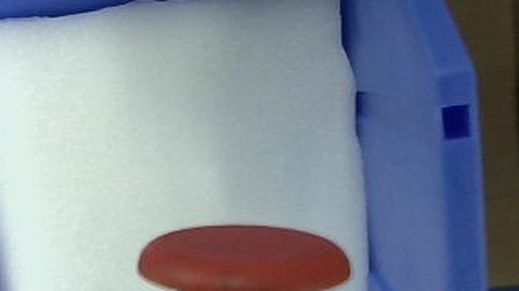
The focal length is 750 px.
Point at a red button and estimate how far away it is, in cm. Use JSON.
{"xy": [233, 273], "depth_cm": 13.0}
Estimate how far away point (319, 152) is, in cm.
33.6
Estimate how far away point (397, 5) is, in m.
0.252
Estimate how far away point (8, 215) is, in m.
0.344
